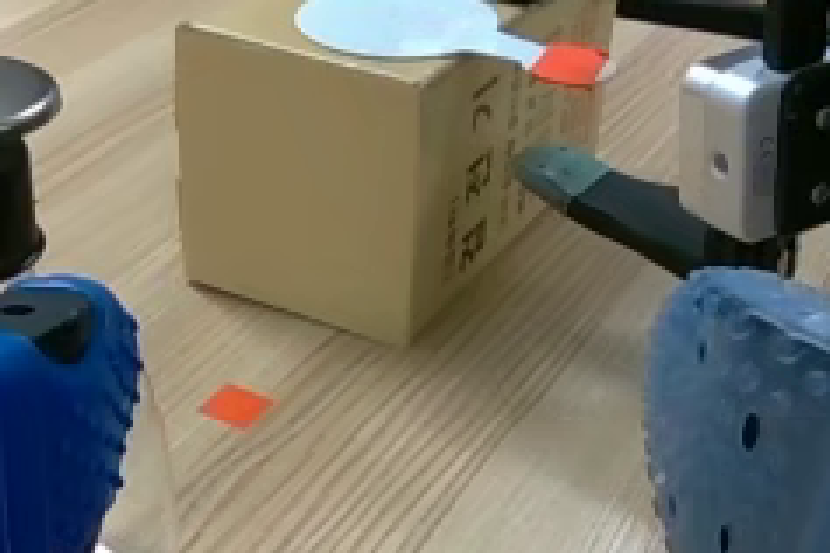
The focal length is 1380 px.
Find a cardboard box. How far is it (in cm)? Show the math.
Position in the image: (348, 183)
Endpoints: (232, 6), (476, 276)
Apparent size = sqrt((476 - 232)^2 + (276 - 6)^2) = 364 px
Actual size: about 13.4 cm
Depth = focal length * actual size / apparent size = 1380 * 13.4 / 364 = 50.8 cm
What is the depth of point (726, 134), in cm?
35.7
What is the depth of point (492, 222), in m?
0.521
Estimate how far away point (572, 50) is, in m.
0.450
